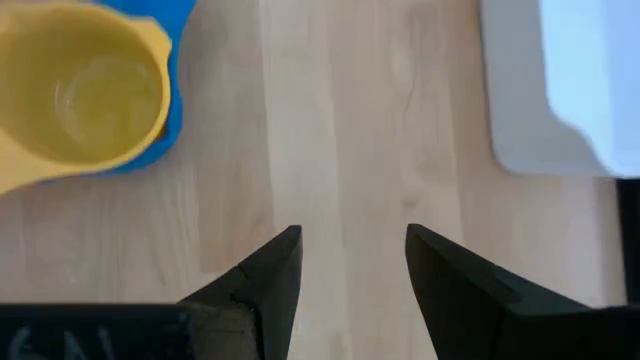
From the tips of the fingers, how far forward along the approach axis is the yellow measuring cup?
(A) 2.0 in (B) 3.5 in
(B) 3.5 in
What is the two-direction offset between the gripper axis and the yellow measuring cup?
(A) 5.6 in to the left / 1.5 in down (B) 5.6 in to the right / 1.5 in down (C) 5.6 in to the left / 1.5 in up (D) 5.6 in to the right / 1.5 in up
(C) 5.6 in to the left / 1.5 in up
